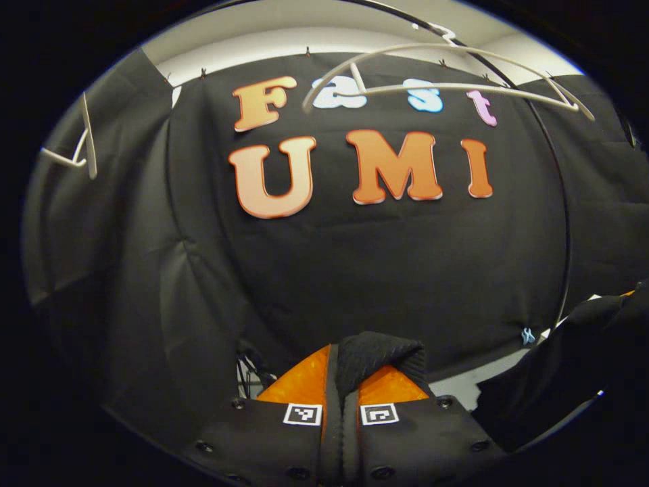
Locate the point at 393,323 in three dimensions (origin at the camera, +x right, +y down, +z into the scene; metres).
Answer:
(0.293, 0.393, 0.838)

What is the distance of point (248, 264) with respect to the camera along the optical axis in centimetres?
82.0

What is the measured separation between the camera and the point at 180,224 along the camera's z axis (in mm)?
683

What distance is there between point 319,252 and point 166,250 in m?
0.569

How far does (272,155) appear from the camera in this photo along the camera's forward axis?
0.708 meters

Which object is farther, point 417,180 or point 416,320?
point 416,320

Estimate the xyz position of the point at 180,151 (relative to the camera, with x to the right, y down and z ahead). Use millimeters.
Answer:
(-591, -418, 656)

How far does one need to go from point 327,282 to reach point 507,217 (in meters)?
0.818

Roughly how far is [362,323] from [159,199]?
0.979 metres

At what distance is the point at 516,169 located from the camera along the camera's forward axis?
1.880ft

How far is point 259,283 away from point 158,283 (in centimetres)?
40.9

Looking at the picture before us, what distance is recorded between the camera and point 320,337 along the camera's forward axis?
871 mm

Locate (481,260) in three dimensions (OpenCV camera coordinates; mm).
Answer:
(640, 76, 718)

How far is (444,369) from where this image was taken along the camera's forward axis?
3.029ft

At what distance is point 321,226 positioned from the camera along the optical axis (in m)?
0.759

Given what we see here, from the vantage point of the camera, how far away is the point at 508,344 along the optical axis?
839 millimetres

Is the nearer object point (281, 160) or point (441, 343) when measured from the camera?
point (281, 160)

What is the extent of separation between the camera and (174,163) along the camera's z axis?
25.52 inches

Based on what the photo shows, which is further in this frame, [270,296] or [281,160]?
[270,296]

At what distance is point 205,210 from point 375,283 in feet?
2.412

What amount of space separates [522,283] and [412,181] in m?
0.809
